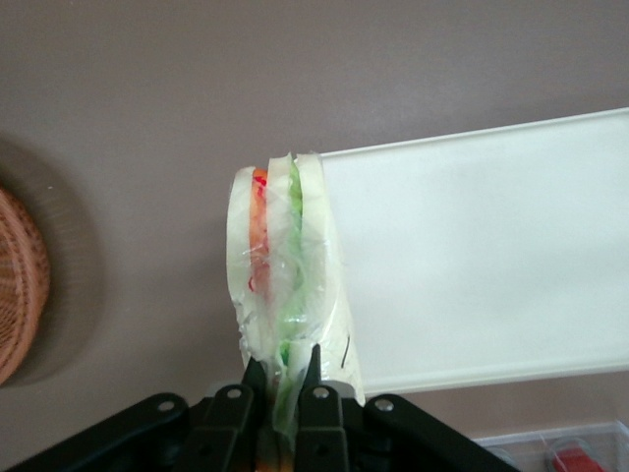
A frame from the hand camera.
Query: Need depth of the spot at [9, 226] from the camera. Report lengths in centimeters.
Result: about 36.0 centimeters
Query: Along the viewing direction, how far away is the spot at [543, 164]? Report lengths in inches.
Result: about 14.8 inches
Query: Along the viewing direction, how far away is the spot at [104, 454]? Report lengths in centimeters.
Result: about 9.0 centimeters
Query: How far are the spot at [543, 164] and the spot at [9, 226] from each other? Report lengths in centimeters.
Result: about 52.0 centimeters
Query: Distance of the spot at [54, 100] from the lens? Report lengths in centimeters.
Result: about 39.5 centimeters
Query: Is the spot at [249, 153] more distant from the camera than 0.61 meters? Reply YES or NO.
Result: NO
